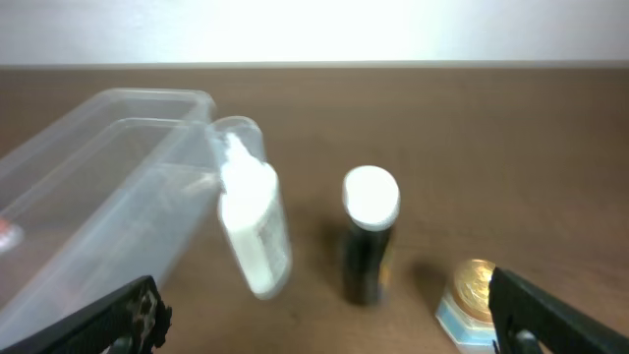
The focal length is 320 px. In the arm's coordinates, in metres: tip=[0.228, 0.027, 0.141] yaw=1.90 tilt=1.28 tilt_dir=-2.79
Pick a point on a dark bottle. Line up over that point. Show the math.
Dark bottle: at (370, 186)
Spot straight below the gripper: below the image
Offset right in the image ~ 0.030 m
Offset up in the image ~ 0.089 m
Image right, in the arm's axes = (cos(yaw), sin(yaw)) = (cos(1.90), sin(1.90)) = (-0.323, 0.946)
Image up, in the arm's axes = (-sin(yaw), cos(yaw)) = (-0.946, -0.323)
Move = offset right * image right + offset up * image up = 0.030 * (-0.323, 0.946) + 0.089 * (-0.946, -0.323) = (-0.094, 0.000) m
Target = tip + move = (0.228, 0.027) + (-0.094, 0.000) = (0.134, 0.027) m
Length of the move = sqrt((-0.094)**2 + 0.000**2) = 0.094 m
Lined up to begin with (within 0.02 m)? 0.094 >= 0.02, so no
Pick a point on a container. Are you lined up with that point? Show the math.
Container: at (110, 181)
Spot straight below the gripper: below the image
Offset right in the image ~ -0.234 m
Offset up in the image ~ 0.209 m
Image right, in the arm's axes = (cos(yaw), sin(yaw)) = (cos(1.90), sin(1.90)) = (-0.323, 0.946)
Image up, in the arm's axes = (-sin(yaw), cos(yaw)) = (-0.946, -0.323)
Move = offset right * image right + offset up * image up = -0.234 * (-0.323, 0.946) + 0.209 * (-0.946, -0.323) = (-0.122, -0.289) m
Target = tip + move = (0.228, 0.027) + (-0.122, -0.289) = (0.106, -0.262) m
Length of the move = sqrt((-0.122)**2 + (-0.289)**2) = 0.314 m
Lined up (within 0.02 m)? 0.314 >= 0.02, so no
